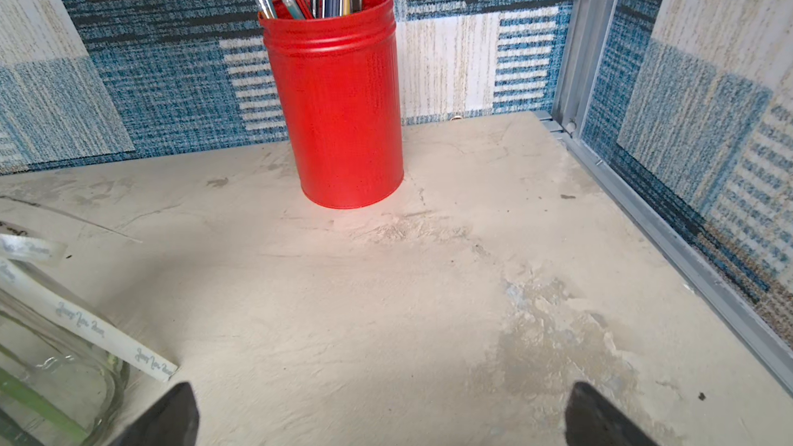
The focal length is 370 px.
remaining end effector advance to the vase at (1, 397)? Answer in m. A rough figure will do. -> 0.04 m.
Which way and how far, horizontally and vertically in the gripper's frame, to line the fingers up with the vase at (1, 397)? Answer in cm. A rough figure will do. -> Left by 17 cm and down by 6 cm.
